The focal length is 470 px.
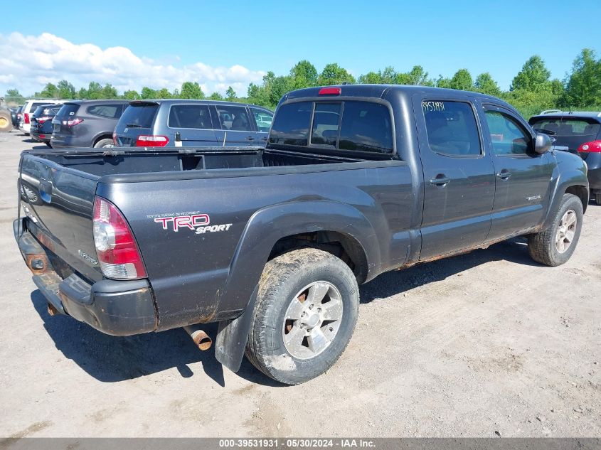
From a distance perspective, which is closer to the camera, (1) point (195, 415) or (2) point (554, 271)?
(1) point (195, 415)

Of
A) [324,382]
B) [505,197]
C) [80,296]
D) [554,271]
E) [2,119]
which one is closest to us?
[80,296]

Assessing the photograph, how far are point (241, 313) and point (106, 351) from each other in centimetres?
141

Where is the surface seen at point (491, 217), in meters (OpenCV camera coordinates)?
(1.81, -0.07, 4.41)

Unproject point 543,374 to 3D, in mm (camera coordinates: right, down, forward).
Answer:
(1733, 1064, 3330)

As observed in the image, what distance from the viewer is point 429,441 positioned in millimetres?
2627

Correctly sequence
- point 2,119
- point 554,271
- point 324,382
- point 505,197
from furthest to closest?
1. point 2,119
2. point 554,271
3. point 505,197
4. point 324,382

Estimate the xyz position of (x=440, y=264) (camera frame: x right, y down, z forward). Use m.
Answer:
(1.69, 0.47, 5.64)

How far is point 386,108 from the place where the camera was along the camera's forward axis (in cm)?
376

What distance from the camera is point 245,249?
8.75 ft

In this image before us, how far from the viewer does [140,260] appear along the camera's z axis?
7.77ft

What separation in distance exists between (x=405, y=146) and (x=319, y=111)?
102 cm

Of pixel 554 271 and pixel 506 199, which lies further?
pixel 554 271

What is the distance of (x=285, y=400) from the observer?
9.83 feet

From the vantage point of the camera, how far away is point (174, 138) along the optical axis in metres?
8.24

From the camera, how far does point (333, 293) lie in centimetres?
324

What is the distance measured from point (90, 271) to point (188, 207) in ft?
2.32

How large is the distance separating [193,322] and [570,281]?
4372 mm

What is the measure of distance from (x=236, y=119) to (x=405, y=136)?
618 cm

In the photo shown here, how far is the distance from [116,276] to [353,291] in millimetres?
1614

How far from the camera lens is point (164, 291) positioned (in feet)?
8.06

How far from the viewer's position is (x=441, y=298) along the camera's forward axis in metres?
4.62

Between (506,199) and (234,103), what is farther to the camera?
(234,103)
